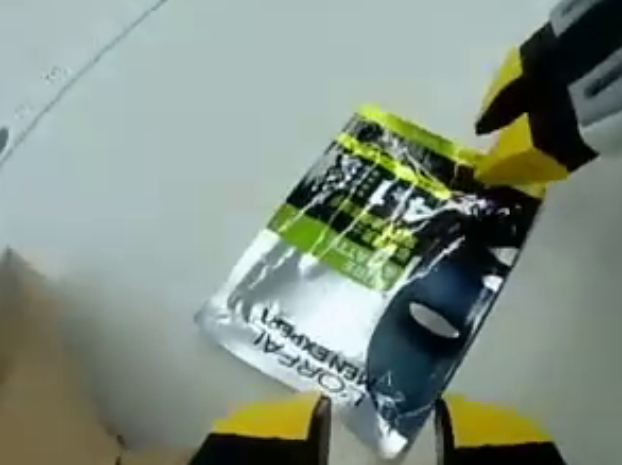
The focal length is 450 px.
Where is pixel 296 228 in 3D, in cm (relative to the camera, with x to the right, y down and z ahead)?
(-0.8, -0.2, 23.5)

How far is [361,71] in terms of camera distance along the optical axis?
0.921 feet

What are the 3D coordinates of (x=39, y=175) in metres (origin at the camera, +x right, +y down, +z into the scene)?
(-0.210, -0.037, 0.295)

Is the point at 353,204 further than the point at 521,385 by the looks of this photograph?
Yes

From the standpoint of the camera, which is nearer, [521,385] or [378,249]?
[521,385]

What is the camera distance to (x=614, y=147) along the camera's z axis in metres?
0.12

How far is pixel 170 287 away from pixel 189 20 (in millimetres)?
236

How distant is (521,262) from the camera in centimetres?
20.7

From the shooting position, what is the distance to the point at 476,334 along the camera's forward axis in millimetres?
196

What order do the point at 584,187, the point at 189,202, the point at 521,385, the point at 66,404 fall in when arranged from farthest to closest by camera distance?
the point at 189,202
the point at 584,187
the point at 521,385
the point at 66,404

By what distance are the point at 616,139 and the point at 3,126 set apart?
45.1 cm

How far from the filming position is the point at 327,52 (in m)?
0.29

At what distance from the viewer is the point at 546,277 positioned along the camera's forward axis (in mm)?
201

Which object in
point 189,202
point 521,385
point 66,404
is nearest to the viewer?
point 66,404

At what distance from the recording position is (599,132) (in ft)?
0.40

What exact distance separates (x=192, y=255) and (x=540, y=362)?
0.613ft

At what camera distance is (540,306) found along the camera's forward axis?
7.69 inches

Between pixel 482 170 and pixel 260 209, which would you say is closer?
pixel 482 170

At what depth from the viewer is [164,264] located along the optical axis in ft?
0.80

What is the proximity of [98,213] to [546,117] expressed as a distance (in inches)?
10.19

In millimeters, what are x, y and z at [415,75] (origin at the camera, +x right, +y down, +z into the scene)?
(66, -102, 272)

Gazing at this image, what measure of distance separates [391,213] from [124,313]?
0.518 feet

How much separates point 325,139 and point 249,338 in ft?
0.40
